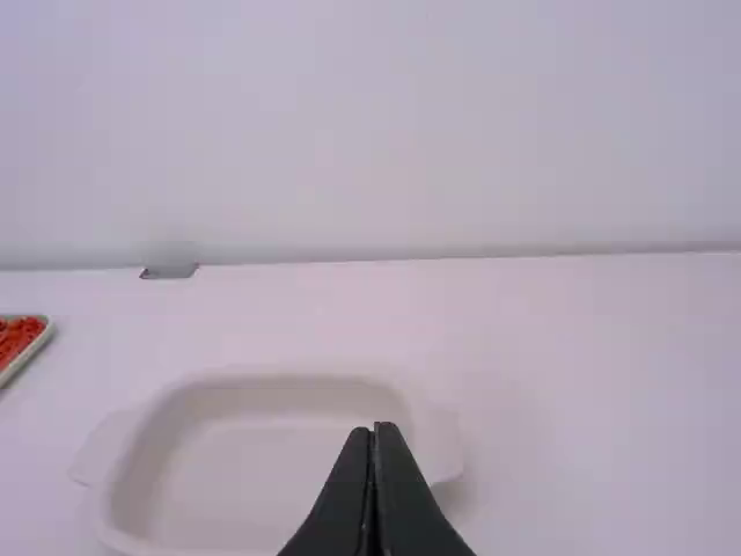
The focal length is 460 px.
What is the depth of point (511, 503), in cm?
29.0
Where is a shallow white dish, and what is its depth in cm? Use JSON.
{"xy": [217, 468], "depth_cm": 31.7}
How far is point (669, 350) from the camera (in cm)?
41.7
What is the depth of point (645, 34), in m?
0.49
